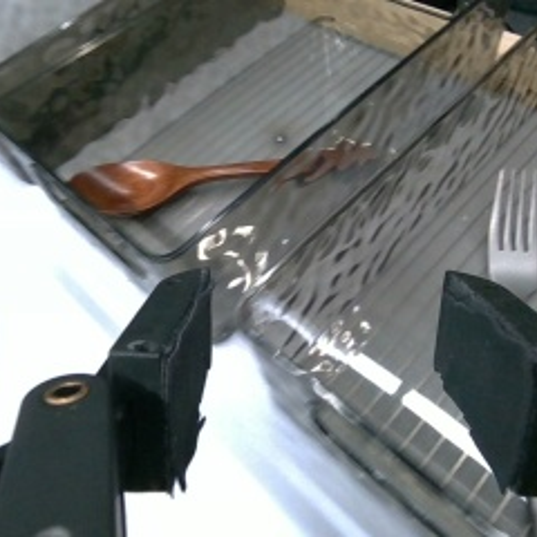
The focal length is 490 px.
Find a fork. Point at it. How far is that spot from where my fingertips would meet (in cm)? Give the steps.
Where the fingertips would meet: pixel (315, 296), depth ≈ 11.2 cm
Fork: pixel (513, 224), depth ≈ 25.4 cm
Ahead = object depth - fingertip depth = 25.4 - 11.2 = 14.2 cm
Right of the fingertips ≈ 11.5 cm
Down from the fingertips ≈ -2.9 cm
Total distance = √(ahead² + right² + down²) = √(14.2² + 11.5² + (-2.9)²) = 18.5 cm
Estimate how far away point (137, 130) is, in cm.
32.5
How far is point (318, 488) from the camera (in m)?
0.19
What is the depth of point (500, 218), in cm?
25.7
